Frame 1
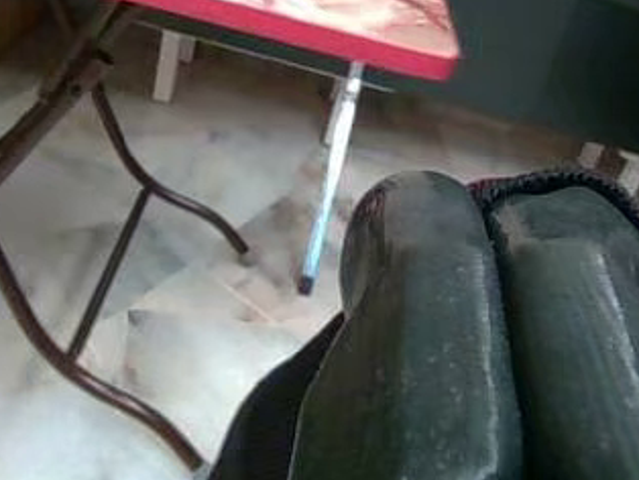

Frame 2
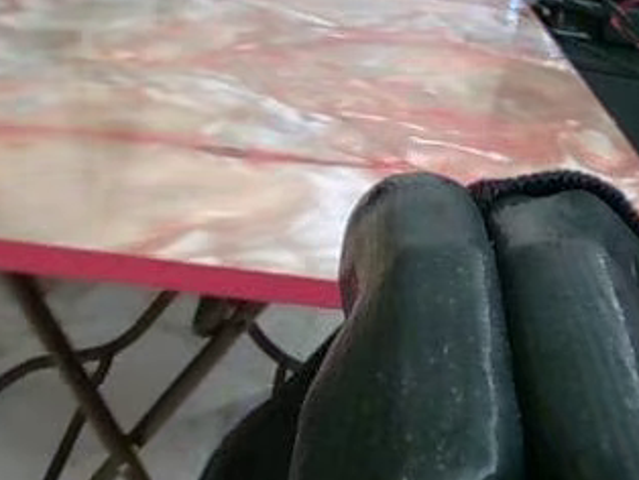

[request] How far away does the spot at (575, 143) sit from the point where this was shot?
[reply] The photo places the spot at (575, 143) at a depth of 0.62 metres.
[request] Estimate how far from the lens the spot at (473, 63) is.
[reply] The spot at (473, 63) is at a depth of 0.77 metres.
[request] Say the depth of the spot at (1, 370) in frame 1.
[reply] The camera's distance to the spot at (1, 370) in frame 1 comes out to 1.17 metres.
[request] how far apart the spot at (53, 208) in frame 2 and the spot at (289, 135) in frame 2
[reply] The vector from the spot at (53, 208) in frame 2 to the spot at (289, 135) in frame 2 has a length of 0.17 metres.
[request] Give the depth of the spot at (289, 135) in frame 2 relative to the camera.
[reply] The camera is separated from the spot at (289, 135) in frame 2 by 0.56 metres.
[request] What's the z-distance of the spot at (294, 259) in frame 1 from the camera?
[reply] The depth of the spot at (294, 259) in frame 1 is 1.51 metres.
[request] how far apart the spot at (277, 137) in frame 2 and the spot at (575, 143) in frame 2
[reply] The 3D distance between the spot at (277, 137) in frame 2 and the spot at (575, 143) in frame 2 comes to 0.23 metres.
